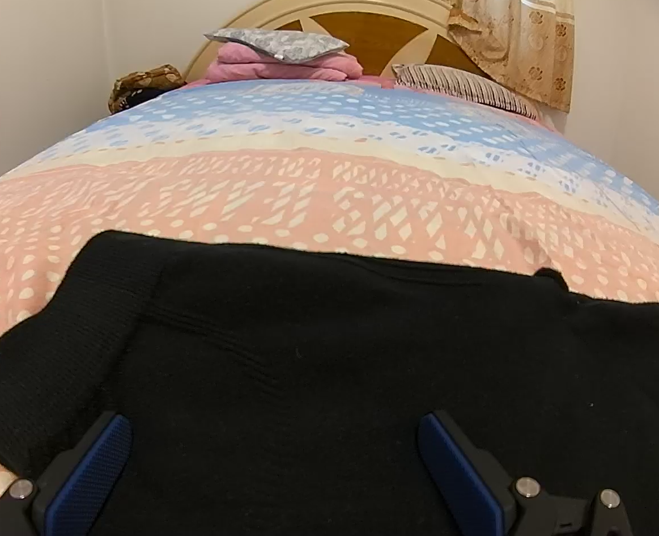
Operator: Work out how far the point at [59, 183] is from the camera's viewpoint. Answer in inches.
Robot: approx. 11.9 in
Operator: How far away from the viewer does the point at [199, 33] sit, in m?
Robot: approx. 1.428 m
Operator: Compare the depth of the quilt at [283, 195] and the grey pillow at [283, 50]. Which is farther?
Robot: the grey pillow
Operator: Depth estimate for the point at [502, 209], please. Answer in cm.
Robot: approx. 29.5 cm
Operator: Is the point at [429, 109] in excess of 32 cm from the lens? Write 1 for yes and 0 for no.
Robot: 1
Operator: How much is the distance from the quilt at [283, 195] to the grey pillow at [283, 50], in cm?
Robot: approx. 108.9 cm
